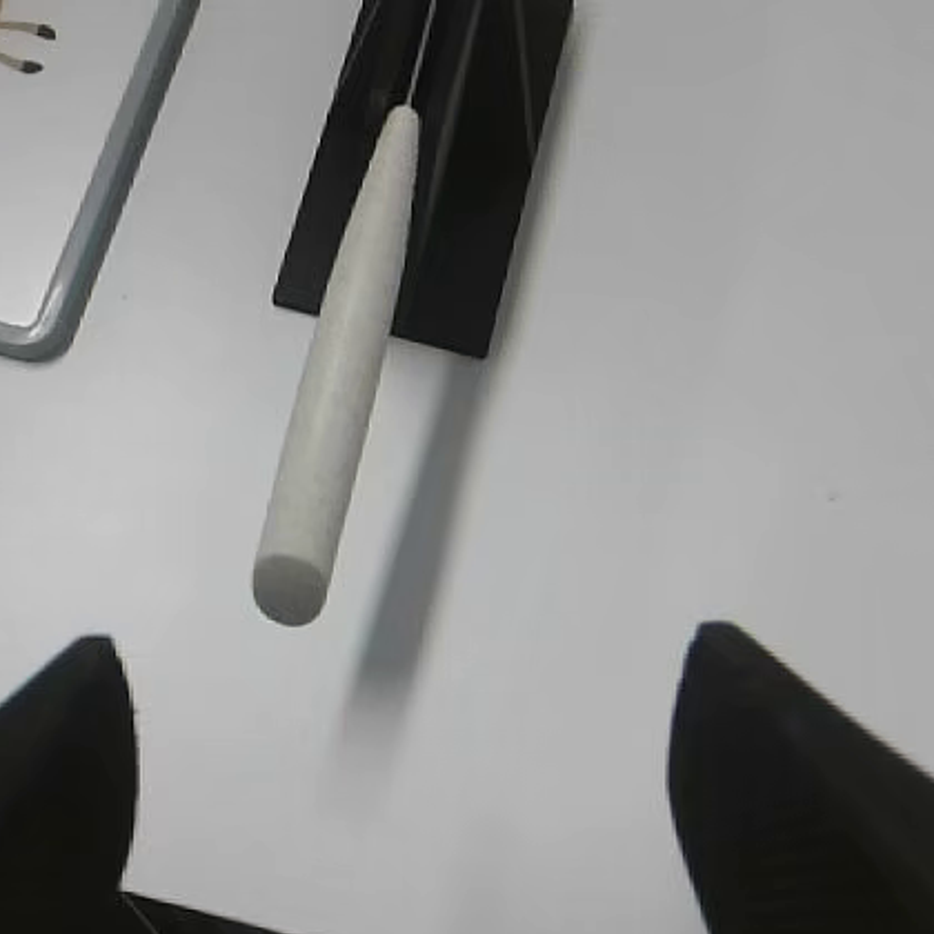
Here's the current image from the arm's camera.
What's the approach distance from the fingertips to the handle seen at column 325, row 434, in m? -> 0.136
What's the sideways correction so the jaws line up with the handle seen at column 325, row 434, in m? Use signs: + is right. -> -0.017
